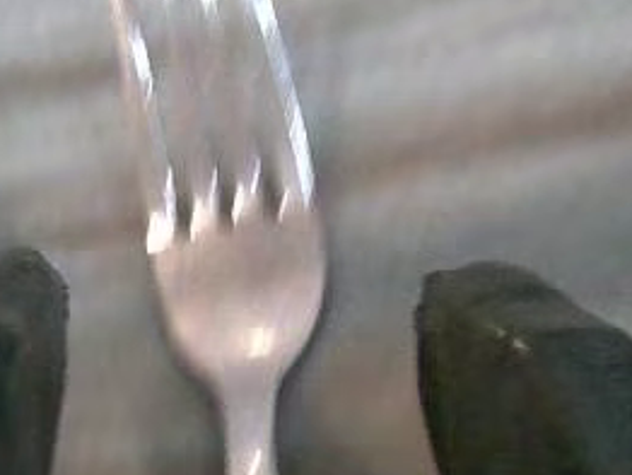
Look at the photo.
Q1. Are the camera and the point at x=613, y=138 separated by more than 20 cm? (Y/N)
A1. N

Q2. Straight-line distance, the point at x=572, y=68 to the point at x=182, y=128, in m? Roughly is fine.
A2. 0.05 m

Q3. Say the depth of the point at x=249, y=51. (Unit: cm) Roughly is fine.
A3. 14 cm

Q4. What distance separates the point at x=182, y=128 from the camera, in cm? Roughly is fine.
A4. 13 cm

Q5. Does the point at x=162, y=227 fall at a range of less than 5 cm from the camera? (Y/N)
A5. N

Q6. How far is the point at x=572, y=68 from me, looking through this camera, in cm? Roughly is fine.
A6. 13 cm

